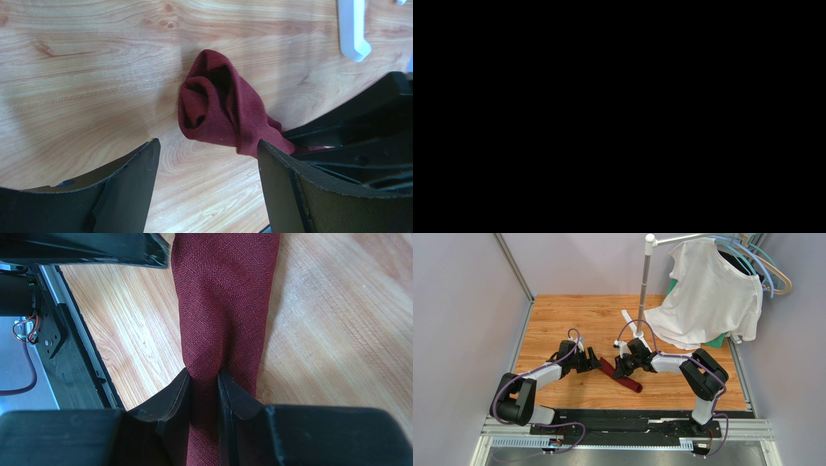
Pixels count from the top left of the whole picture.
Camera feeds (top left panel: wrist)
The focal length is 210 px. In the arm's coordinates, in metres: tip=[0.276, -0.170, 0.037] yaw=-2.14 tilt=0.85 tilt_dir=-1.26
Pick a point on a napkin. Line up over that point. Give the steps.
Napkin: at (213, 106)
Where the gripper would land: (206, 144)
Offset right in the image: about 0.004 m
Offset up in the image: about 0.027 m
Image right, in the arm's axes = (cos(yaw), sin(yaw)) = (cos(-2.14), sin(-2.14)) = (-0.539, -0.842)
Image up, in the arm's axes = (-sin(yaw), cos(yaw)) = (0.842, -0.539)
Move = offset right * image right + offset up * image up = 0.004 * (-0.539, -0.842) + 0.027 * (0.842, -0.539) = (0.021, -0.018) m
New position = tip + move = (0.276, -0.170) + (0.021, -0.018) = (0.297, -0.188) m
Distance to move = sqrt(0.021^2 + (-0.018)^2) = 0.028 m
Already lined up (within 0.02 m)? 0.028 >= 0.02, so no
